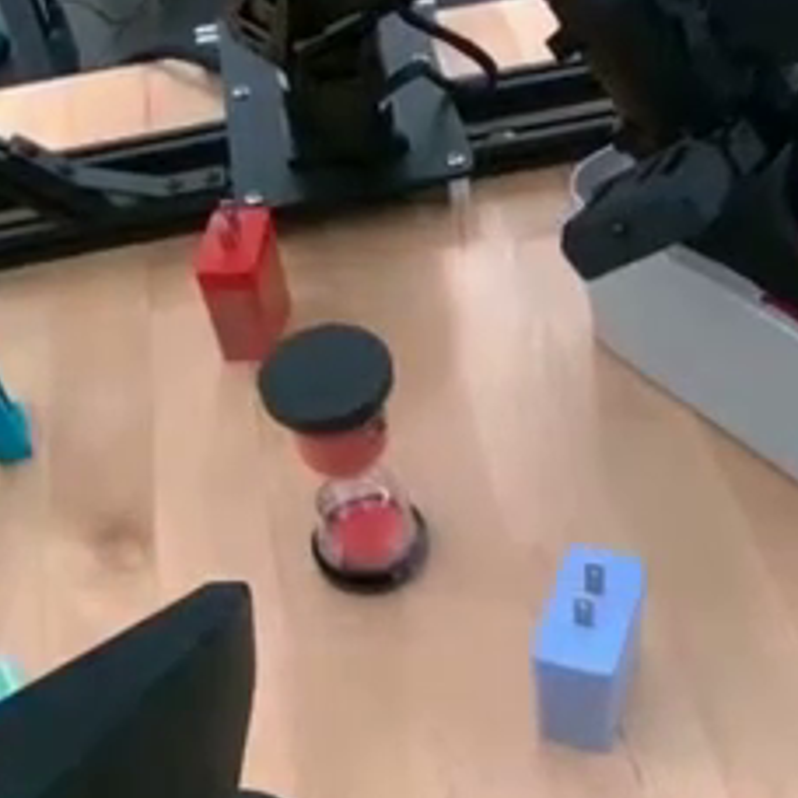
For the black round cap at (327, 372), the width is 4 centimeters.
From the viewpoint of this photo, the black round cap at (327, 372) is 39 centimeters away.
